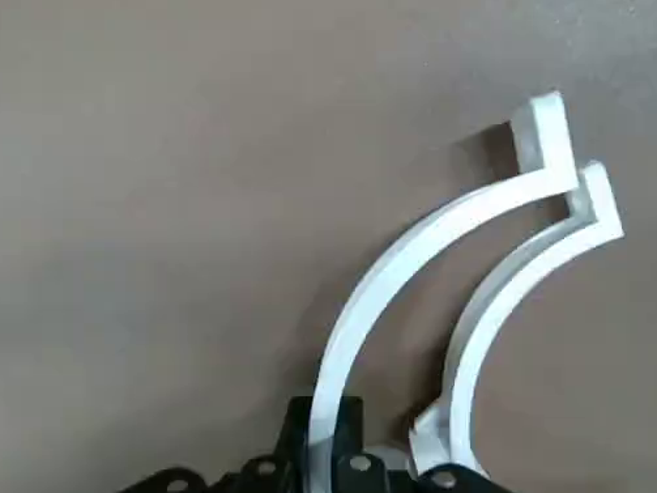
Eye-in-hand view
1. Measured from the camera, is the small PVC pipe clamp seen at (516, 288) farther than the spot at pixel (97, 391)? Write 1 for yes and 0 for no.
0
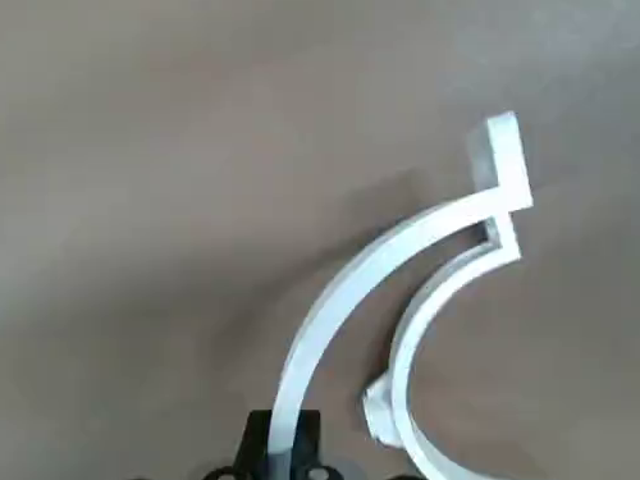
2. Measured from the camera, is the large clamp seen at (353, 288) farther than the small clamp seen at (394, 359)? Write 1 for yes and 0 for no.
0
